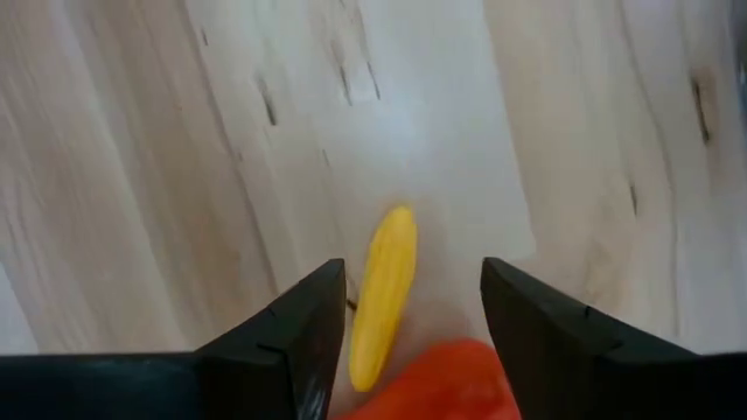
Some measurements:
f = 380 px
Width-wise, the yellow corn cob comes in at 1.5 cm.
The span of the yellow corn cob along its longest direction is 6.5 cm.
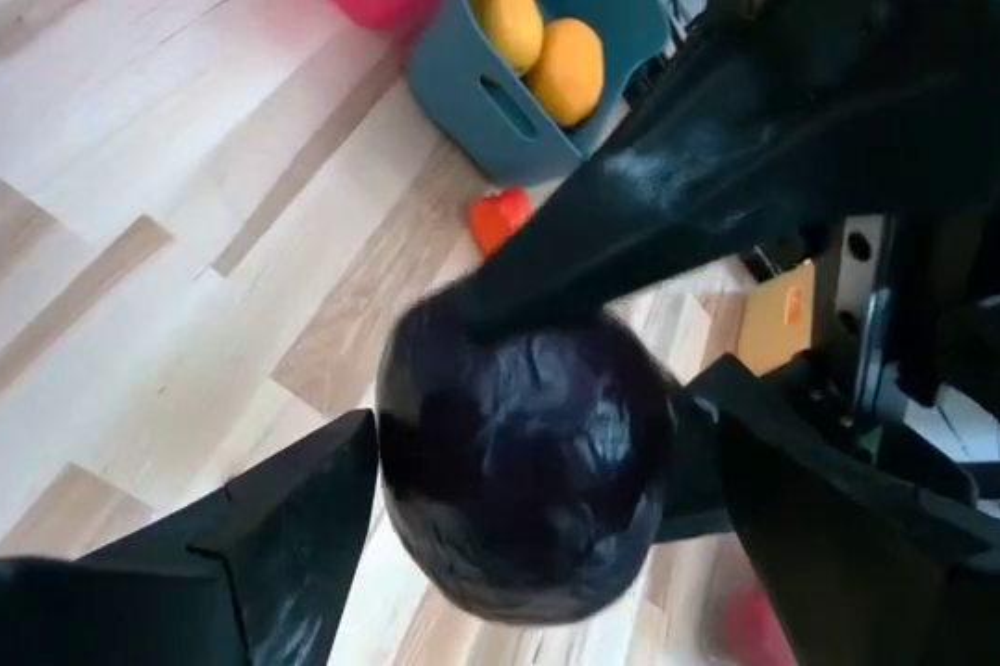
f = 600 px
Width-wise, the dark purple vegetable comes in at 4.7 cm.
